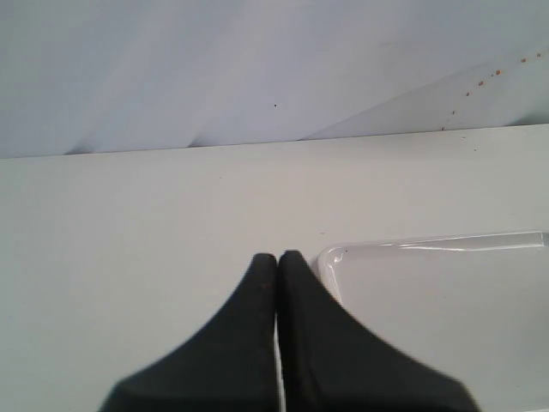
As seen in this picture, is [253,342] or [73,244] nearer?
[253,342]

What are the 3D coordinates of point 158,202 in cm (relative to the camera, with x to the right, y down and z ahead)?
(-14.9, 2.0, 54.9)

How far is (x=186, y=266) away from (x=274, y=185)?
7.12 inches

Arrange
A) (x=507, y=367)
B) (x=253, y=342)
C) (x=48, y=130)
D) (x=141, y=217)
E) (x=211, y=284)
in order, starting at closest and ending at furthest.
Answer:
1. (x=253, y=342)
2. (x=507, y=367)
3. (x=211, y=284)
4. (x=141, y=217)
5. (x=48, y=130)

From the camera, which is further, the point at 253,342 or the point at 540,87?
the point at 540,87

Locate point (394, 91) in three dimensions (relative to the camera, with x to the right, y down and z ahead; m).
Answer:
(0.187, -0.148, 0.656)

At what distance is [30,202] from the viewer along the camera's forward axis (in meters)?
0.571

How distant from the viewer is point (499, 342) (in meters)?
0.332

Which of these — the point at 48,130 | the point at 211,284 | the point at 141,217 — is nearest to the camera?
the point at 211,284

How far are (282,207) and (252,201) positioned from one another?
0.042 meters

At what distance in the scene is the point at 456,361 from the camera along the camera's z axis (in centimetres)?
32.0

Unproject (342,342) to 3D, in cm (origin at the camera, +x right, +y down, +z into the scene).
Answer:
(1.2, 2.7, 7.4)

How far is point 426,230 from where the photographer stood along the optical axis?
45.7 centimetres

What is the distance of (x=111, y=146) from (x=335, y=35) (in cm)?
38.9

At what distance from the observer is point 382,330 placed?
1.143 feet

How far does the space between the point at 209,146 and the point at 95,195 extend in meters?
0.197

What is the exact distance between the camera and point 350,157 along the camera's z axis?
0.627m

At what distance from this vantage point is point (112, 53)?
0.598 m

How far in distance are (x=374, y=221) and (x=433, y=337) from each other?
0.163 m

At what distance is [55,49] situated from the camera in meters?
0.590

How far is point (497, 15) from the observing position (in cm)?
59.6

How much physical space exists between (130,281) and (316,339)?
0.382m
